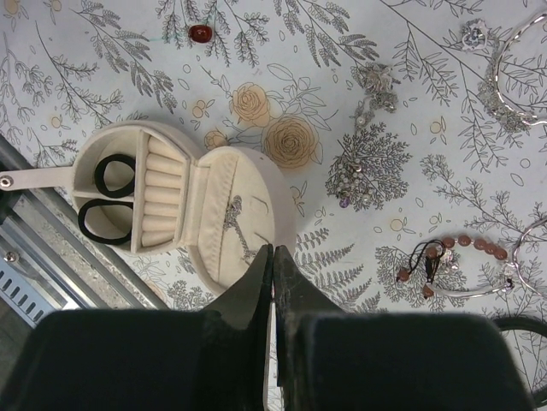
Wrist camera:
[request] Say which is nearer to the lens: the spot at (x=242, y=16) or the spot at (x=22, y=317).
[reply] the spot at (x=242, y=16)
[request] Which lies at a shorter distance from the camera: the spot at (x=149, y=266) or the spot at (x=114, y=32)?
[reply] the spot at (x=114, y=32)
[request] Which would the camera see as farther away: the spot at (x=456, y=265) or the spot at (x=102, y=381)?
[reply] the spot at (x=456, y=265)
